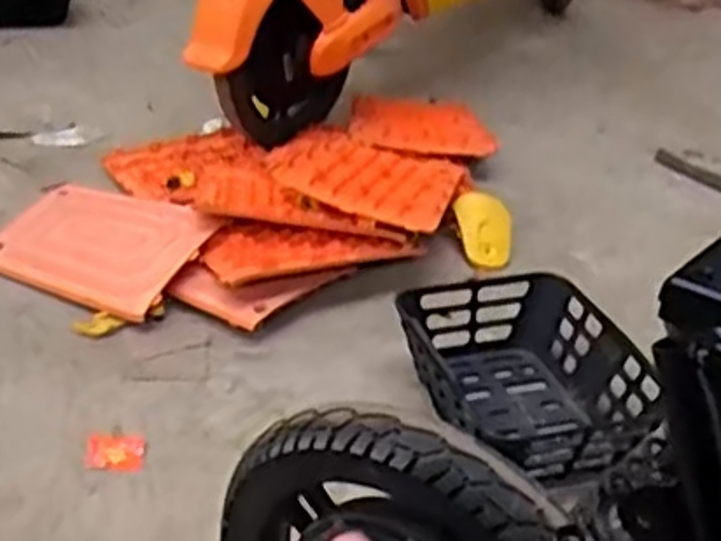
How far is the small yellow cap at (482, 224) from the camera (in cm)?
167.0
